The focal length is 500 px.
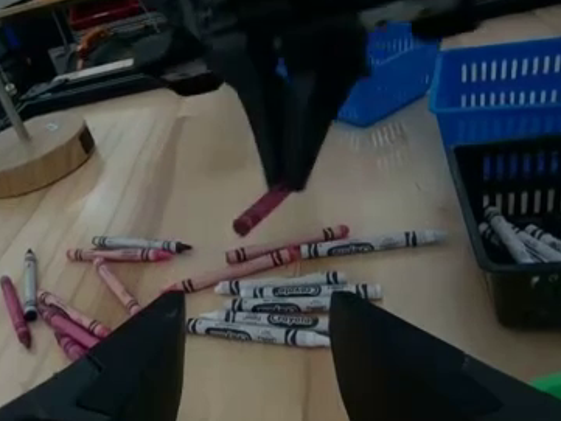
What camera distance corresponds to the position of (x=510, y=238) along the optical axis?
0.284 m

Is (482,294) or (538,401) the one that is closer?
(538,401)

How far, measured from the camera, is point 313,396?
248mm

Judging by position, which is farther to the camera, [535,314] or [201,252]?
[201,252]

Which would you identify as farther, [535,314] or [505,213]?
[505,213]

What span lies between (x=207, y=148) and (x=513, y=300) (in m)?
0.330

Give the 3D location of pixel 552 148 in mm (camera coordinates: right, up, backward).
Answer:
(150, 34, -303)

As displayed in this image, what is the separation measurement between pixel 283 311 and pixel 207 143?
0.261 meters

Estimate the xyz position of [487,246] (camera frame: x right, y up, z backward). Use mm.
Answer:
(116, -21, -301)

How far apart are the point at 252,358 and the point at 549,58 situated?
0.319 m

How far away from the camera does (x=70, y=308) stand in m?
0.328

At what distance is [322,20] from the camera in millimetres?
252

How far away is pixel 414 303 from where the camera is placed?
0.944ft

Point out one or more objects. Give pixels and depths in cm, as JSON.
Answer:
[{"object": "loose crayons", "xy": [291, 288], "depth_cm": 30.4}]

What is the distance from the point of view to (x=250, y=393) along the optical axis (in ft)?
0.835

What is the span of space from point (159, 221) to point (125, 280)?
0.071m

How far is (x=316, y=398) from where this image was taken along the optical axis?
247mm

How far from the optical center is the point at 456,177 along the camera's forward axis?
0.942 feet
